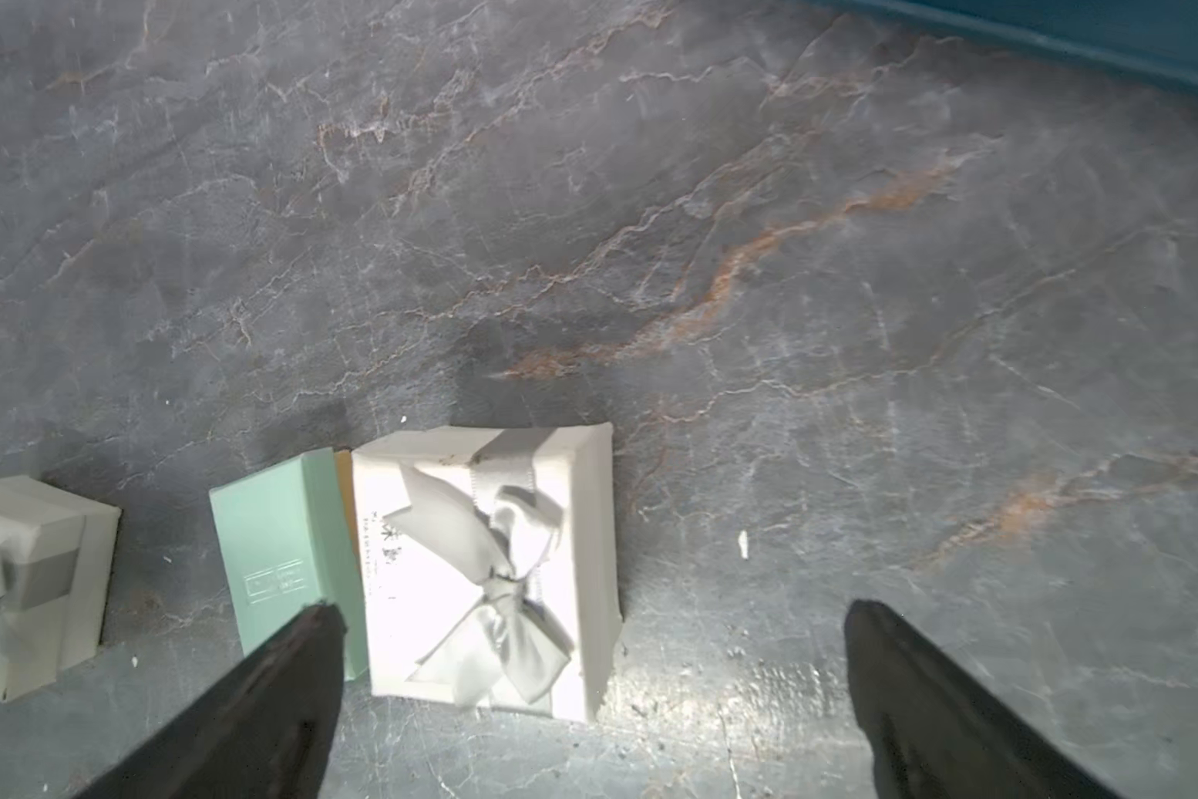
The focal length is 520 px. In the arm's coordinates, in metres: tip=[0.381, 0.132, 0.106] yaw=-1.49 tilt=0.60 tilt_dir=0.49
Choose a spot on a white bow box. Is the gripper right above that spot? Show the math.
White bow box: at (486, 570)
Spot straight below the gripper: (671, 507)
Error right in the image ≈ -0.046 m
Error up in the image ≈ -0.008 m
Image right, in the arm's axes = (cos(yaw), sin(yaw)) = (cos(-1.49), sin(-1.49)) = (0.081, -0.997)
Image up, in the arm's axes = (-sin(yaw), cos(yaw)) = (0.997, 0.081)
Move = error right × image right + error up × image up = -0.046 × (0.081, -0.997) + (-0.008) × (0.997, 0.081) = (-0.012, 0.045) m
Target = tip + move = (0.381, 0.132) + (-0.012, 0.045) = (0.369, 0.177) m
Distance to move = √((-0.012)² + 0.045²) = 0.047 m
Lined up (within 0.02 m)? 0.047 ≥ 0.02, so no
